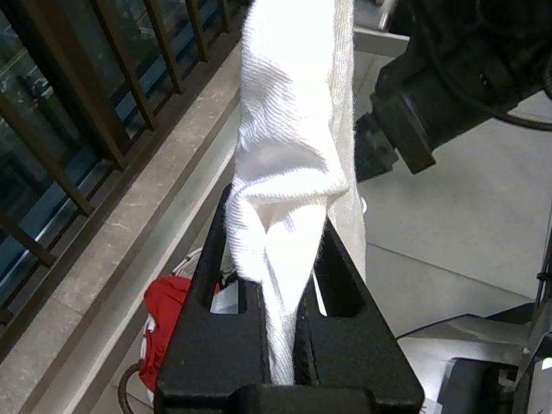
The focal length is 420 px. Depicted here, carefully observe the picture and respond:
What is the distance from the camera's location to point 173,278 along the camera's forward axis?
751 mm

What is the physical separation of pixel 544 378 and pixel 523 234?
713 mm

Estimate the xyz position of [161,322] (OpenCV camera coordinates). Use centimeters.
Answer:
(-19.6, 19.7, 70.2)

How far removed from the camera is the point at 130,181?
3.147 ft

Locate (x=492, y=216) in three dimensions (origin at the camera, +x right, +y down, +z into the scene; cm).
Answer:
(57.2, 2.6, 118.5)

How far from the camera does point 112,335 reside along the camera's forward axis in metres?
0.96

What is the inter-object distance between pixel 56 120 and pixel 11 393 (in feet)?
1.72

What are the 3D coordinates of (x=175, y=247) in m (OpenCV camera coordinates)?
(-0.270, 0.107, 1.112)

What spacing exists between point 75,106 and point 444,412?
0.86 metres

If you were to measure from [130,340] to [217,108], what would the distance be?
0.64 meters

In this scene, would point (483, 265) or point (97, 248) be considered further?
point (483, 265)

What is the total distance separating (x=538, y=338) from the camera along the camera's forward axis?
0.57 metres

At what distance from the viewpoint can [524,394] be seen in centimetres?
55.2

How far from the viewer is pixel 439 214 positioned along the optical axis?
1199 millimetres

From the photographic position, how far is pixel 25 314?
2.549 ft

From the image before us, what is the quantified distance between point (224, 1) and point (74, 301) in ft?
2.78

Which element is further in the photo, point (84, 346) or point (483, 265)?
point (483, 265)

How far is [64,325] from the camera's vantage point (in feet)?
2.62

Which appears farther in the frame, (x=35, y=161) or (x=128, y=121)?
(x=128, y=121)

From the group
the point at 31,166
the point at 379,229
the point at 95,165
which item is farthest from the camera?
the point at 379,229

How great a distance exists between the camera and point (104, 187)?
0.91 meters

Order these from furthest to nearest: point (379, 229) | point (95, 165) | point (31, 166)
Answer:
point (379, 229) → point (95, 165) → point (31, 166)

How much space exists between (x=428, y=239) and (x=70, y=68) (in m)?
0.95
